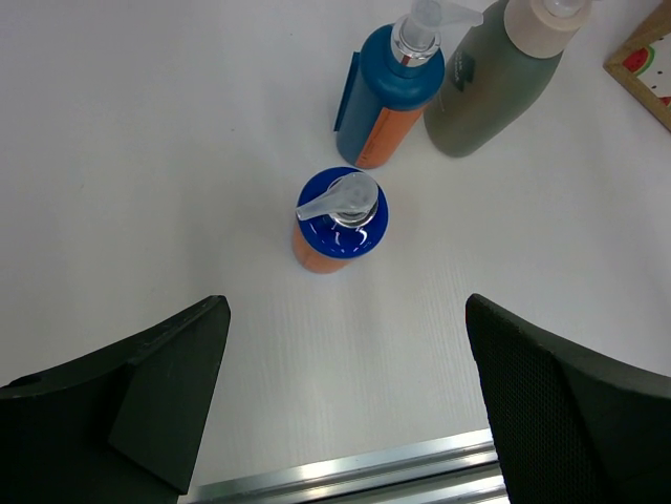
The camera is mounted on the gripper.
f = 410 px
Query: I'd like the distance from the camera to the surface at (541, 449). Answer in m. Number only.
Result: 0.089
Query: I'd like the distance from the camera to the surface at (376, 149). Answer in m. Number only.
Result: 0.333
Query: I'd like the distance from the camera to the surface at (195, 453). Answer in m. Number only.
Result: 0.120
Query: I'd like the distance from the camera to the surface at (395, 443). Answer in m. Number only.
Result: 0.355
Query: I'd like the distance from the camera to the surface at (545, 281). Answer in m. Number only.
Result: 0.392
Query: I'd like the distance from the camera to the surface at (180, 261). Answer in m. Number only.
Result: 0.349
